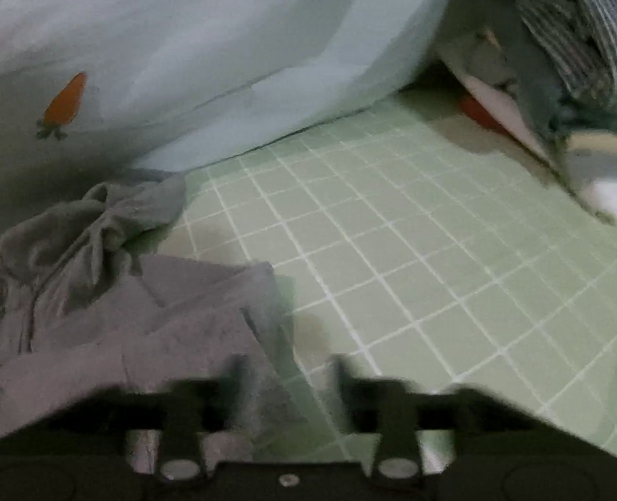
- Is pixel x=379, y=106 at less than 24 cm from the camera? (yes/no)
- No.
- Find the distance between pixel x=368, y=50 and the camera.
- 36.7 cm.
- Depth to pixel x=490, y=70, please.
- 38.0 cm.
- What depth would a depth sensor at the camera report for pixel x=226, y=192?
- 35.8 cm.
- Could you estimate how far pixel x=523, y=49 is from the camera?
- 26.9 cm.
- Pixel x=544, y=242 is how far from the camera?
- 26.6 cm.
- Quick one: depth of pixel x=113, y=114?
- 28.7 cm.
